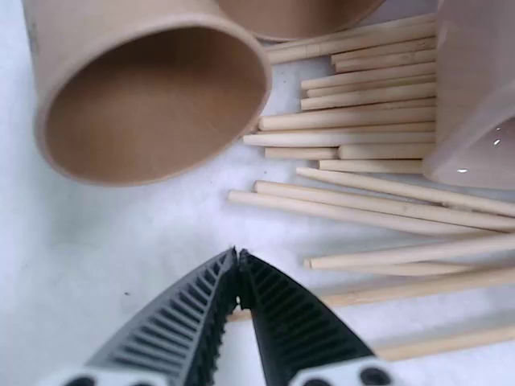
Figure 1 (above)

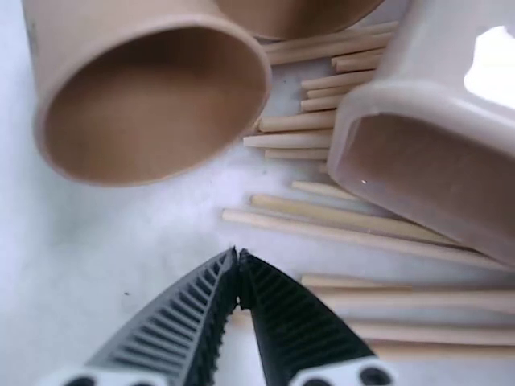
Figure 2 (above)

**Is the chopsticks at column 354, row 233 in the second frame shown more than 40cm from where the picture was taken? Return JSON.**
{"estimate": false}

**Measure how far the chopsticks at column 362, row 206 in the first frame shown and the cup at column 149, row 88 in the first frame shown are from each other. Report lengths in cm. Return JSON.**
{"estimate_cm": 11.1}

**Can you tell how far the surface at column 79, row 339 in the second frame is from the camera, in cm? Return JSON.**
{"estimate_cm": 16.8}

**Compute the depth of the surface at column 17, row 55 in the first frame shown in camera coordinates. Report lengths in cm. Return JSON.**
{"estimate_cm": 20.5}

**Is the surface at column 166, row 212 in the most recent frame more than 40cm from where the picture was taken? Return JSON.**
{"estimate": false}

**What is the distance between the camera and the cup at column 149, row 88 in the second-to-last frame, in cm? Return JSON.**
{"estimate_cm": 17.0}

